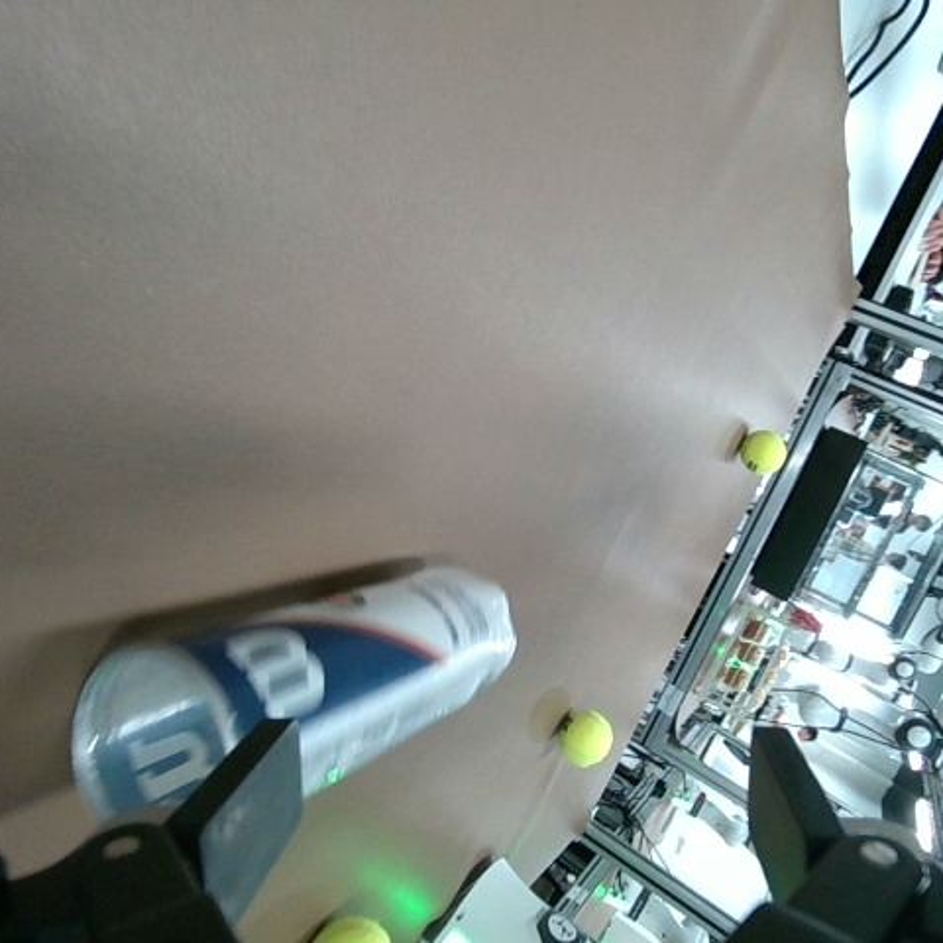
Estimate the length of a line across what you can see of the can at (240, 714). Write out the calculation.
Actual size ~ 21.2 cm
Edge pixels: (73, 757), (514, 644)
Size in pixels = sqrt((514 - 73)**2 + (757 - 644)**2) = 455 px
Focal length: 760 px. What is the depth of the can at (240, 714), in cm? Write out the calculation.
Depth = focal length * actual size / size in pixels = 760 * 21.2 / 455 = 35.4 cm
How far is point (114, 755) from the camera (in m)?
0.255
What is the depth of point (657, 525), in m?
0.905
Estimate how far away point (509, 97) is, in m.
0.323
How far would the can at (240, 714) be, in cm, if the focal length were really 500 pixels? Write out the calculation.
Depth = focal length * actual size / size in pixels = 500 * 21.2 / 455 = 23.3 cm
